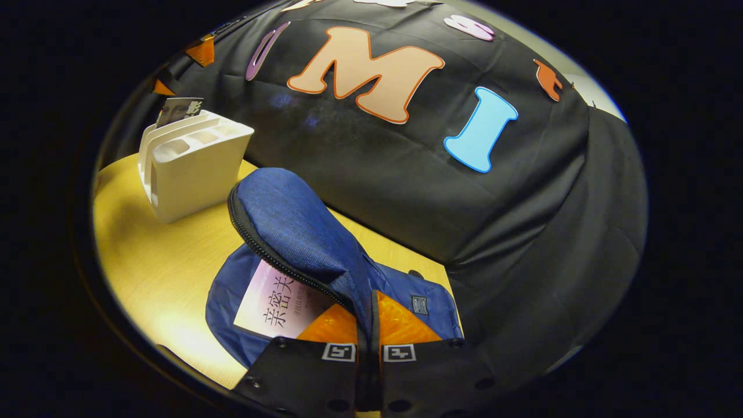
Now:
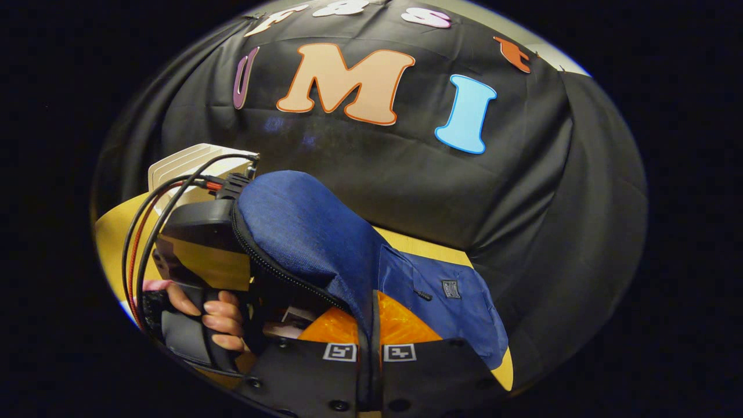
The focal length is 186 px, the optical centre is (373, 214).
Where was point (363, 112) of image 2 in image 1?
[375, 106]
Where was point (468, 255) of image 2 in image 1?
[447, 269]
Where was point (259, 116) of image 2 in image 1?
[267, 90]
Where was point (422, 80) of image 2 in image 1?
[446, 85]
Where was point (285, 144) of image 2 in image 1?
[286, 124]
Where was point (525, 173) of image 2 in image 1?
[524, 200]
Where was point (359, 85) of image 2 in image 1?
[378, 76]
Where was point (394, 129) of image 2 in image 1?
[402, 129]
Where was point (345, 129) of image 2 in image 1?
[352, 119]
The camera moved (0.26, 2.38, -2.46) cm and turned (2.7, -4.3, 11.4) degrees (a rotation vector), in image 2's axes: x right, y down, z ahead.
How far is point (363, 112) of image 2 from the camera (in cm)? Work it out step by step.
In image 1: (375, 106)
Lens distortion: too large to triangulate
Estimated depth ≈ 46.1 cm
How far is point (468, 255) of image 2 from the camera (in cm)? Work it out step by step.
In image 1: (447, 269)
Lens distortion: too large to triangulate
Estimated depth ≈ 60.4 cm
